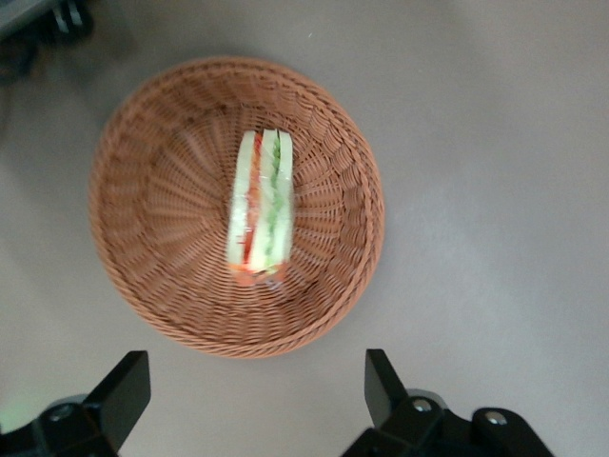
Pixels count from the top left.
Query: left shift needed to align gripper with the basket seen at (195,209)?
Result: yes
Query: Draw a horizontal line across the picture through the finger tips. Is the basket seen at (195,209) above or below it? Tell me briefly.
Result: The basket seen at (195,209) appears above the finger tips in the picture.
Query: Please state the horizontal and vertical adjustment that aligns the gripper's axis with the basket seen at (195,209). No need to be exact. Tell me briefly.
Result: Move 0.11 metres left and 0.04 metres up.
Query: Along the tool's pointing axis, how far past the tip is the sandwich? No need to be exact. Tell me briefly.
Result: 0.15 metres in the pointing direction.
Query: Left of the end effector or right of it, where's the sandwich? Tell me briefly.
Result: Confirmed: left.
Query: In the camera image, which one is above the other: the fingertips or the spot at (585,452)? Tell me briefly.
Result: In the camera image, the fingertips are above the spot at (585,452).
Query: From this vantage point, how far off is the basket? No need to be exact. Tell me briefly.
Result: Close to 0.40 metres.
